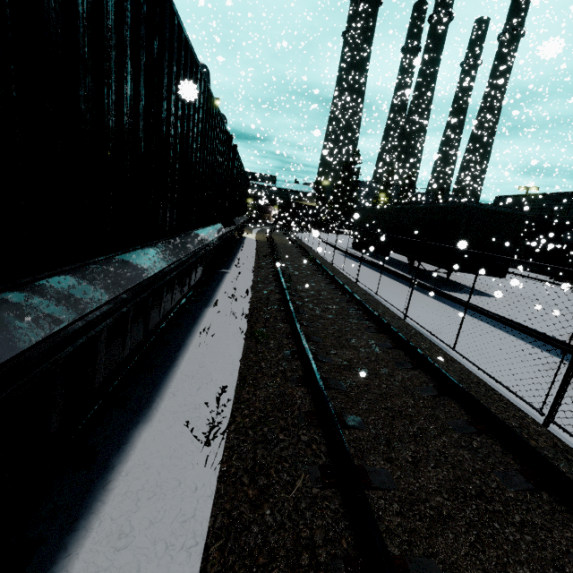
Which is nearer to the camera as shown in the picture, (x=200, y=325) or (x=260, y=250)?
(x=200, y=325)

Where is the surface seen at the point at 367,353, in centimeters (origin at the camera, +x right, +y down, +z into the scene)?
(147, 121, 520)

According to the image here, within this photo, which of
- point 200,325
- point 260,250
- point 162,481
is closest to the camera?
point 162,481

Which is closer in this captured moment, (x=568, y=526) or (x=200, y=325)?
(x=568, y=526)

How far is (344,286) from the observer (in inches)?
368

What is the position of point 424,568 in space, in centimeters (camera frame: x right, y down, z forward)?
(95, 193, 196)

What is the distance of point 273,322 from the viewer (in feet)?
19.5

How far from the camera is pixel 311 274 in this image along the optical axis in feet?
38.0

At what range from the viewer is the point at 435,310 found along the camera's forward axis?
9844mm

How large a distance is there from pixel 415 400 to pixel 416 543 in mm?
2029

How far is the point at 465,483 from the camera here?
2.73m

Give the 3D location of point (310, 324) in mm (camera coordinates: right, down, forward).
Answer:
(507, 813, 6121)

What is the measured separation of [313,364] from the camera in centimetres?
404

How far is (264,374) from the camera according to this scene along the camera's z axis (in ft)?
13.4

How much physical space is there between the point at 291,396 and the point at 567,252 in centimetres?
3478

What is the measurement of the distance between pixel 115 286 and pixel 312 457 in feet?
7.57

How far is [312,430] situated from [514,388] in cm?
418

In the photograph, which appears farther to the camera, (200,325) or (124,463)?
(200,325)

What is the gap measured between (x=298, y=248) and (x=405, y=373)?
15444mm

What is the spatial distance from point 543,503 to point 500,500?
1.37ft

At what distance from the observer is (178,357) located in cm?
401

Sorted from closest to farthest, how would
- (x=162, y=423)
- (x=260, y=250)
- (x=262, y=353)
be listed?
(x=162, y=423) → (x=262, y=353) → (x=260, y=250)

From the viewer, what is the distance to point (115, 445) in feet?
8.26
